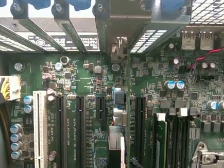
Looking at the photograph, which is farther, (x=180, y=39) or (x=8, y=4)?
(x=180, y=39)

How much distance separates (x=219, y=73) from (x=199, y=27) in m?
0.061

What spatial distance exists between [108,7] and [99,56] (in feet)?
0.364

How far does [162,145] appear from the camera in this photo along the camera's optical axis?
19.5 centimetres

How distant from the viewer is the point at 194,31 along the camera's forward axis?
0.193 meters

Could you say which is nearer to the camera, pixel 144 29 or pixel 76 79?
pixel 144 29

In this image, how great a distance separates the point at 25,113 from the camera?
0.207 metres

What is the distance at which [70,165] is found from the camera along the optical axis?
208mm

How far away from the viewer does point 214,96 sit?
0.214 meters

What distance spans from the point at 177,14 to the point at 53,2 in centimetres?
6.1

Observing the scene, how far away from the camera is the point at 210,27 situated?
0.607 ft

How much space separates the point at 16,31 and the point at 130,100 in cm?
12.5

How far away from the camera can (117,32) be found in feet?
0.407

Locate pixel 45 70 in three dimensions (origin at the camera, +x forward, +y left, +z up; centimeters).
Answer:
(21.0, 6.9, 1.3)

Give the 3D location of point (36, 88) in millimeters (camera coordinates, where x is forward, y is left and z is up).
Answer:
(209, 78, -5)

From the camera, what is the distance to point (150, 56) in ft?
0.698

